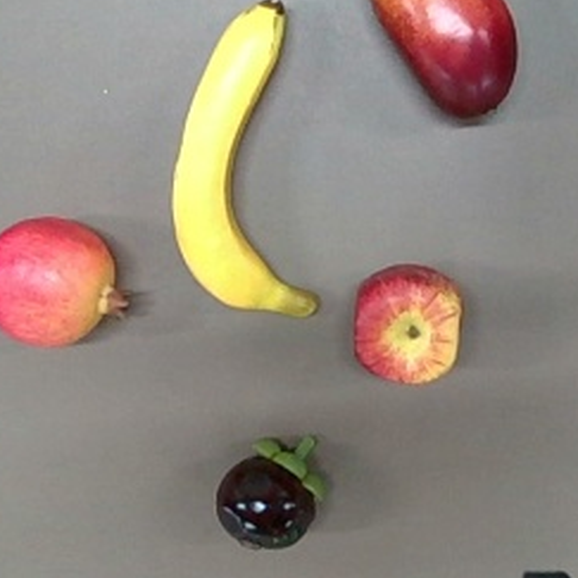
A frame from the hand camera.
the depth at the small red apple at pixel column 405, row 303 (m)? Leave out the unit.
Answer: 0.514
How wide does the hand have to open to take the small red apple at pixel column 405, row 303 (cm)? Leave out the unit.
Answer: 5.7
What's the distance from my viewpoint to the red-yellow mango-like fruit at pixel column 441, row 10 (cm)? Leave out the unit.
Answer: 49.3
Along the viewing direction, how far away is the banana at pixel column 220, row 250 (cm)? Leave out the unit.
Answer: 54.3
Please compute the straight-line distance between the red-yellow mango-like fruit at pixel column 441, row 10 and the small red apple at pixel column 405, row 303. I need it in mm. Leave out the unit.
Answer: 160
